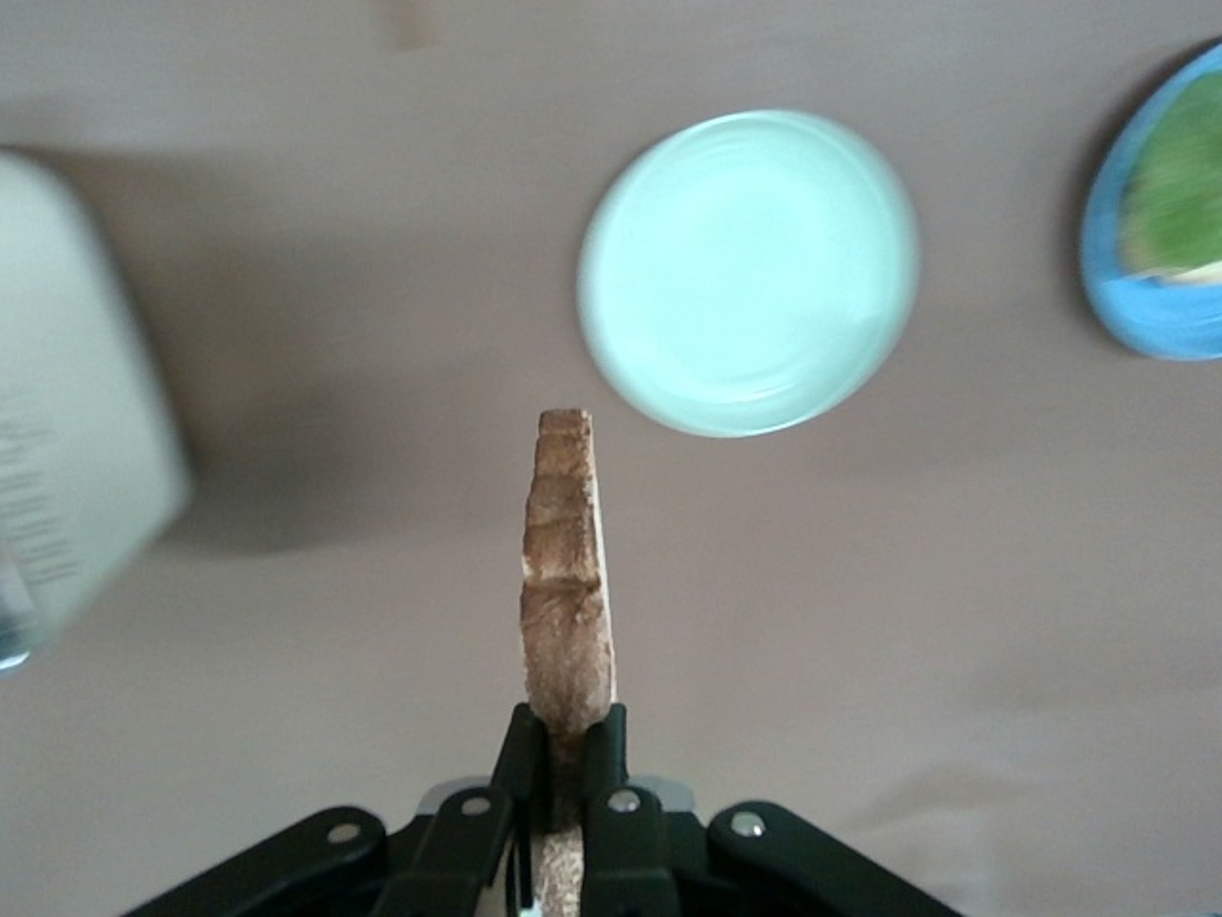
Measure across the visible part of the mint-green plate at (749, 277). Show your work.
Real size: about 20.2 cm
Opposite edges: (698, 125), (797, 424)
Size in the image = sqrt((797 - 698)^2 + (424 - 125)^2) = 315 px
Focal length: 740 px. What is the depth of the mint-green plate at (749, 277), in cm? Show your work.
Depth = focal length * real size / size in the image = 740 * 20.2 / 315 = 47.5 cm
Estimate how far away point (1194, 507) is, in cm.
58.0
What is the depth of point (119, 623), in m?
0.575
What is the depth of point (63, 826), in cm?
67.3
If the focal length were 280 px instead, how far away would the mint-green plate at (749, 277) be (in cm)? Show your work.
Depth = focal length * real size / size in the image = 280 * 20.2 / 315 = 18.0 cm
